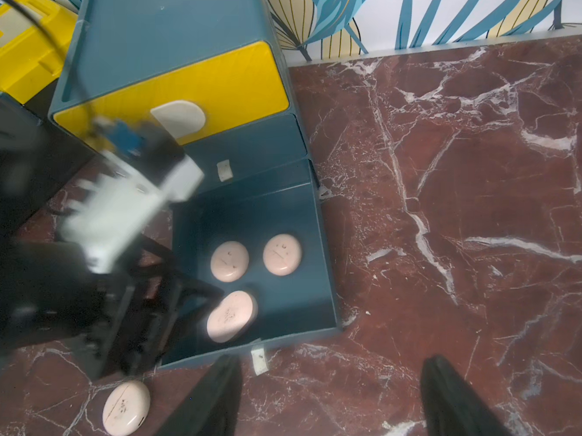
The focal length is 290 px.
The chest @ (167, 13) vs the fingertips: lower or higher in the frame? higher
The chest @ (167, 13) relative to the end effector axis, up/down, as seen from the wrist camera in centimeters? 11.2 up
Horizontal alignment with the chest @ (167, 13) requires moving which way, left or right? left
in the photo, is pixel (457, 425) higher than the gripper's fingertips no
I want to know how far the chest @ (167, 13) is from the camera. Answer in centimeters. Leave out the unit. 27.6
